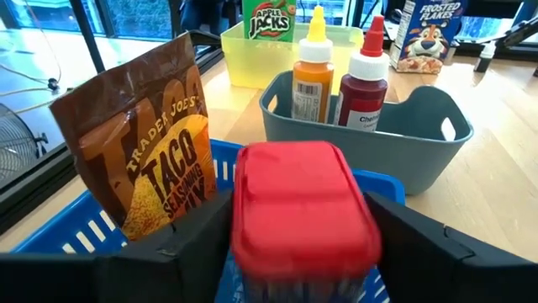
If the brown taco-seasoning packet were picked up and set down at the orange bottle seen at (313, 76), it would have traveled across the image to the right.
To be horizontally centred in the photo, the red bottle seen at (365, 80) would need to move left.
To place the red-lidded container seen at (304, 217) at the grey tray seen at (420, 126), the robot would have to move it horizontally to the right in the image.
the depth move for the orange bottle seen at (313, 76) to reach the brown taco-seasoning packet, relative to the camera, is closer
